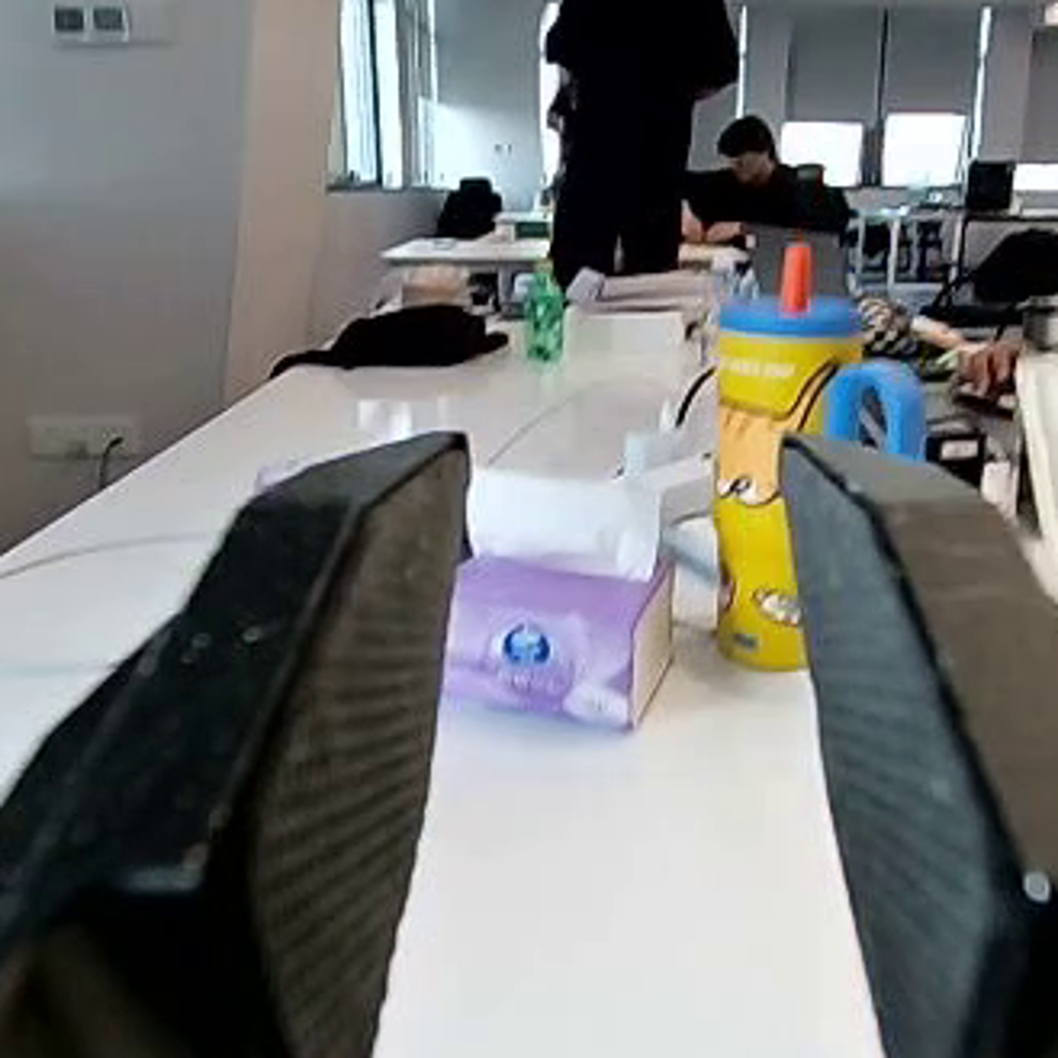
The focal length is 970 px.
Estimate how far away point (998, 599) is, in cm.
6.5
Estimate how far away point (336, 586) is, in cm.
6.7
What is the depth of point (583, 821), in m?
0.42
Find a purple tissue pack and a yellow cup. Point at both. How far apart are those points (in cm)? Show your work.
Purple tissue pack: pixel (545, 638), depth ≈ 49.7 cm
Yellow cup: pixel (779, 358), depth ≈ 51.9 cm
Gap across the image ≈ 19.0 cm
Depth gap = 51.9 - 49.7 = 2.2 cm
Straight-line distance = √(gap across the image² + depth gap²) = √(19.0² + 2.2²) = 19.1 cm
